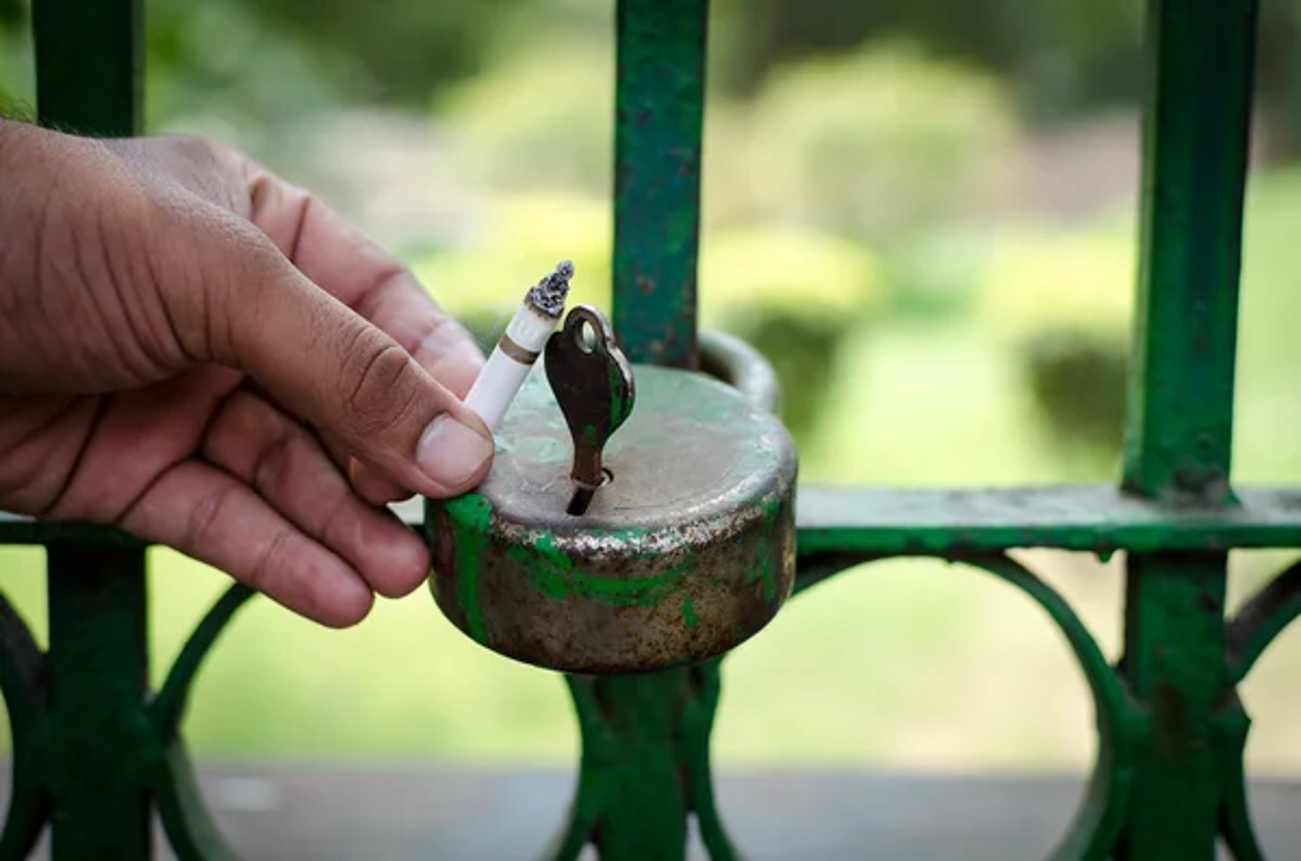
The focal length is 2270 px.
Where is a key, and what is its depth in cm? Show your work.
Pixel: (588, 393)
Opposite edges: (586, 306), (586, 510)
Apparent span = 510 - 306 = 204 px
Real span ≈ 4.0 cm
Distance = focal length × real span / apparent span = 2270 × 4.0 / 204 = 44.5 cm
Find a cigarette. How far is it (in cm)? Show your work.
Pixel: (519, 345)
Opposite edges: (480, 417), (567, 261)
Apparent span = √((567 - 480)² + (417 - 261)²) = 179 px
Real span ≈ 3.7 cm
Distance = focal length × real span / apparent span = 2270 × 3.7 / 179 = 46.9 cm
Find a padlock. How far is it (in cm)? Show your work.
Pixel: (629, 530)
Opposite edges: (430, 586), (794, 473)
Apparent span = √((794 - 430)² + (586 - 473)²) = 381 px
Real span ≈ 7.6 cm
Distance = focal length × real span / apparent span = 2270 × 7.6 / 381 = 45.3 cm
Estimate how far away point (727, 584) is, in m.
0.447
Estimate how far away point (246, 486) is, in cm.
52.9
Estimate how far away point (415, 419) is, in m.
0.467
